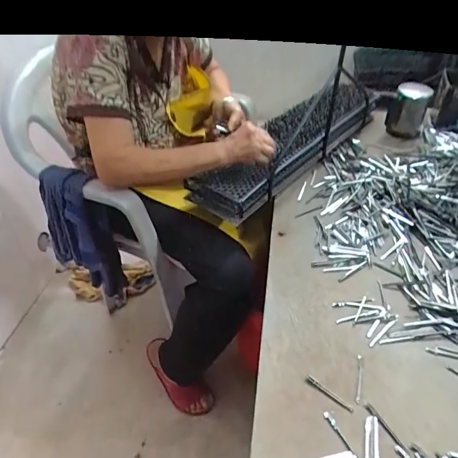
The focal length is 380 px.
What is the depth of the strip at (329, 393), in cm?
49.4
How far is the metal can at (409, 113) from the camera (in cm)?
95.6
